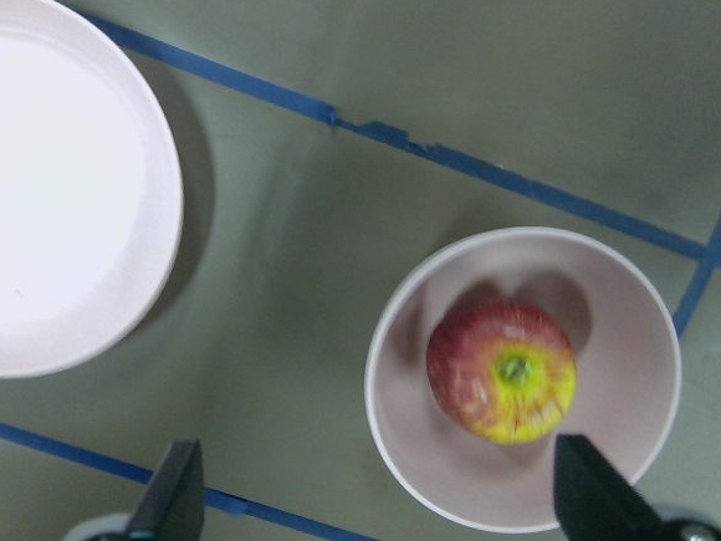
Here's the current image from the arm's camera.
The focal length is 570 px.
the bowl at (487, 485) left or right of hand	right
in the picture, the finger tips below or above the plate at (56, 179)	below
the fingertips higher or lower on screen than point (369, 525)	higher
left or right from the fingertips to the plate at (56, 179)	left
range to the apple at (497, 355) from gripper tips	12.8 centimeters
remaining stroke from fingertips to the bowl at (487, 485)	13.9 centimeters
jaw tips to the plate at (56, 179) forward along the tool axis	16.1 centimeters
